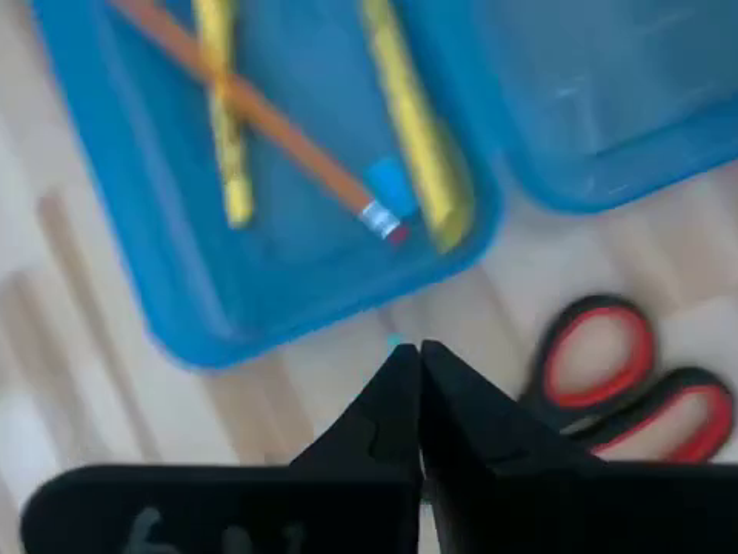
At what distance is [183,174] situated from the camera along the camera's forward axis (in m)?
0.220

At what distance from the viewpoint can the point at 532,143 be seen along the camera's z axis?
0.194 meters

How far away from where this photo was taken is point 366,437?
0.212 ft

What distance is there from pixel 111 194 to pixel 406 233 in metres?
0.127

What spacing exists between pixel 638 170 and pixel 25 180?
0.276 metres

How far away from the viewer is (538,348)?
0.195 metres

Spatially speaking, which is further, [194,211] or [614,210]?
[194,211]

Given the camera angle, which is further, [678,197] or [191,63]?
[191,63]

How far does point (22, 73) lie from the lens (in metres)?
0.244

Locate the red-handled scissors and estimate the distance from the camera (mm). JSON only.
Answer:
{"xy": [623, 385], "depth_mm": 184}

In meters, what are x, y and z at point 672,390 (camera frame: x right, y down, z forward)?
(0.110, 0.041, 0.180)

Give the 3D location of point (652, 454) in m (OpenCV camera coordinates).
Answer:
(0.106, 0.066, 0.186)

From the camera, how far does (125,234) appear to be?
0.682 ft

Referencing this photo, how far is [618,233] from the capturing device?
190 millimetres

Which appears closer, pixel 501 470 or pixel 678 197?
pixel 501 470

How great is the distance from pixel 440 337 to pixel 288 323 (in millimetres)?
64

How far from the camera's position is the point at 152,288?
205 mm

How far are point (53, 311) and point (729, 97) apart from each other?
0.302 meters
